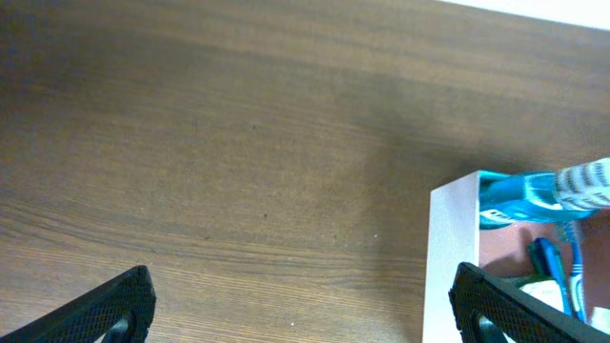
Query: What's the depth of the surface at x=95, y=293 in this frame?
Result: 0.074 m.
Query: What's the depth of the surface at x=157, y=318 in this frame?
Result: 0.313 m.
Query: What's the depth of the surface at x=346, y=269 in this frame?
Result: 0.342 m.
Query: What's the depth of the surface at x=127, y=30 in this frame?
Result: 0.406 m.
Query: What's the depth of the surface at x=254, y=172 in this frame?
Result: 0.364 m.
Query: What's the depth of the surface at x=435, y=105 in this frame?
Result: 0.410 m.
